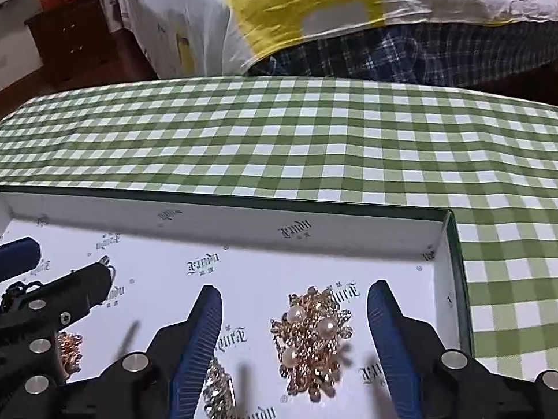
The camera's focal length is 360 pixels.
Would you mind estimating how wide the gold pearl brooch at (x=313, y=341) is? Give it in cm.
Around 3.5 centimeters across.
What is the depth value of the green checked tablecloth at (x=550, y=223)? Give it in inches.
7.4 inches or so.
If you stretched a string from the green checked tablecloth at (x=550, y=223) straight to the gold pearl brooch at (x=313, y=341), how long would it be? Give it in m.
Around 0.171 meters, point to point.
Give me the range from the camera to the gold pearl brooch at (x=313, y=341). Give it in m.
Depth: 0.154 meters.
